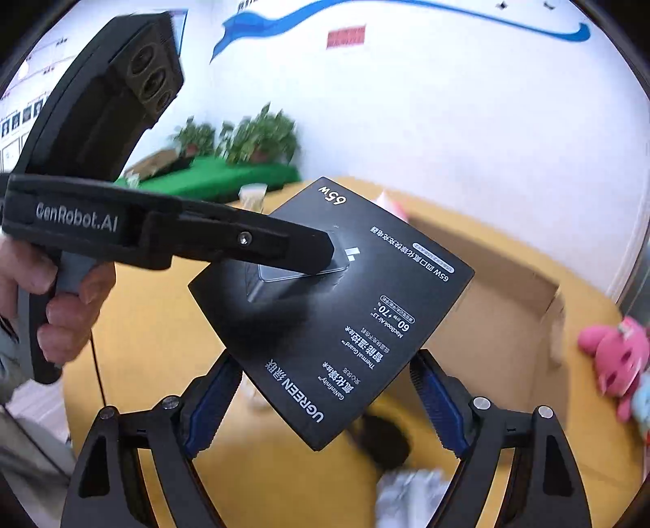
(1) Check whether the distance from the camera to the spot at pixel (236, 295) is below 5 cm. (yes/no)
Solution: No
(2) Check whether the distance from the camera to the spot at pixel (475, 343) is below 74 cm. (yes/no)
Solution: Yes
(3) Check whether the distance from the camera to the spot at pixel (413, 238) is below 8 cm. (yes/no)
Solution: No
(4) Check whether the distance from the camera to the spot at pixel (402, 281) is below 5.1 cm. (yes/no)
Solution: No
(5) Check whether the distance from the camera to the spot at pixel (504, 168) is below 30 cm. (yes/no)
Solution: No
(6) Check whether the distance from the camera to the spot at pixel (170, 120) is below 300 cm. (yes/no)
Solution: Yes
